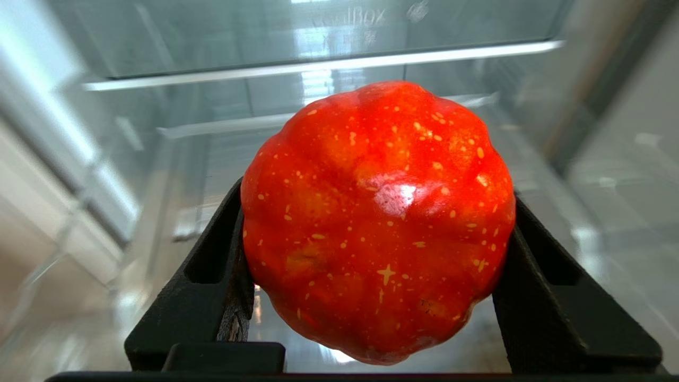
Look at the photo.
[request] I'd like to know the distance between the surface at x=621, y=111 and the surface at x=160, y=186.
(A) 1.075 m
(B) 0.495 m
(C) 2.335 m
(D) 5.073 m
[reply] B
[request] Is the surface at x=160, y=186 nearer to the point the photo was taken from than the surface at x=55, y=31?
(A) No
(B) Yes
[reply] A
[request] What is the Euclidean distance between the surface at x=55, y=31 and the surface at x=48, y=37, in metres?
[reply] 0.008 m
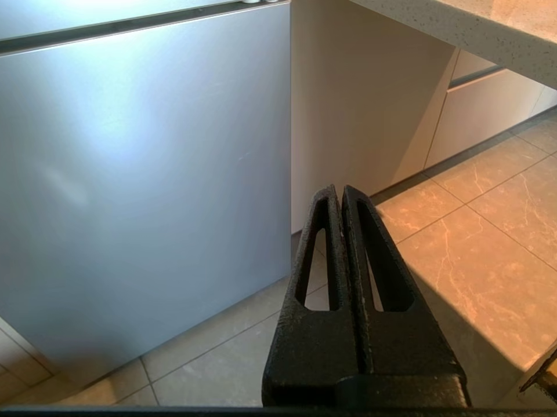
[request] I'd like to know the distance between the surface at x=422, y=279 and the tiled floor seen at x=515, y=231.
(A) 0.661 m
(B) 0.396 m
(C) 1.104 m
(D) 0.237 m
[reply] B
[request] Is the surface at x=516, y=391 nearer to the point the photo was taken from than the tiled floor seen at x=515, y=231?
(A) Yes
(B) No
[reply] A
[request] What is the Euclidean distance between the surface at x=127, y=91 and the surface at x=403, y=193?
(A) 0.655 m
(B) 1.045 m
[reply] B
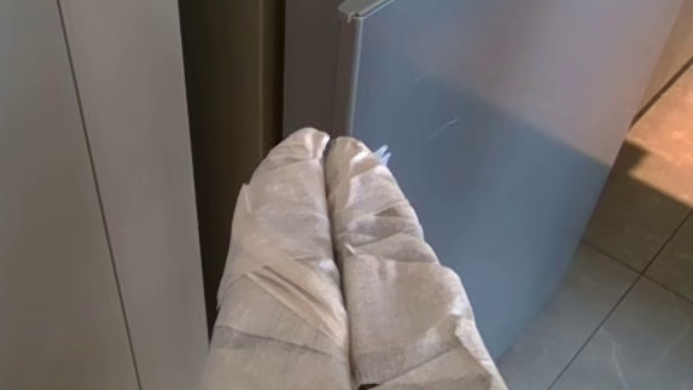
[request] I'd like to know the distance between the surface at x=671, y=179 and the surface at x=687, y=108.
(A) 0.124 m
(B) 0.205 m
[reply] B
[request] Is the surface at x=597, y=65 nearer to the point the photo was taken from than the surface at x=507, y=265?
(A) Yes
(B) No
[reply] A
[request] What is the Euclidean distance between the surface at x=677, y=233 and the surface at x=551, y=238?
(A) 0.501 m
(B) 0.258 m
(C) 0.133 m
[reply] A
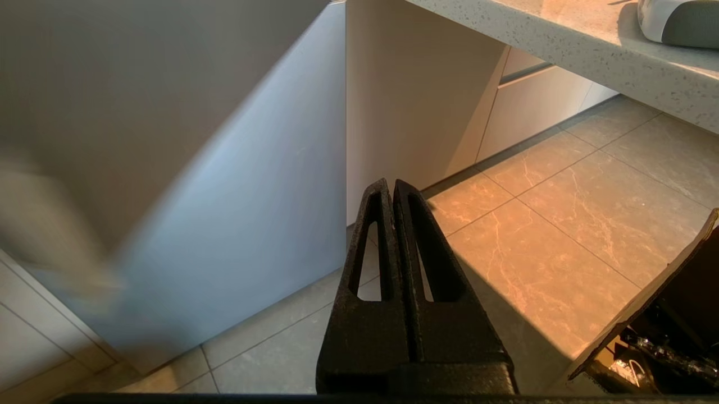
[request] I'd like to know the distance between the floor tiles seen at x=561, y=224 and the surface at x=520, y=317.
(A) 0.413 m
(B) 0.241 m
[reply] A
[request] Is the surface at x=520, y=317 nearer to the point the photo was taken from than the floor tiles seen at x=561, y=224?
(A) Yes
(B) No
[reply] A
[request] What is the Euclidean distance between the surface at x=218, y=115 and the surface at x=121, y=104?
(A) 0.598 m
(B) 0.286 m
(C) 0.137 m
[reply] C
